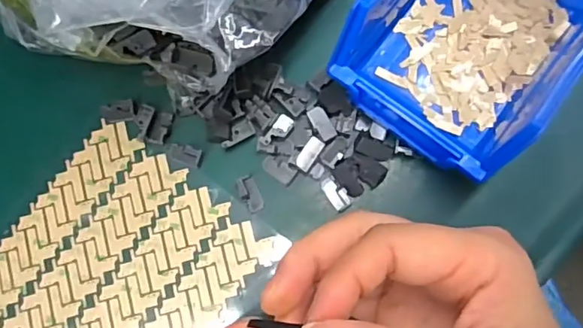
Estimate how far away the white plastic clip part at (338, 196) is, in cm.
30.8
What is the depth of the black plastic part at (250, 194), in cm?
31.0
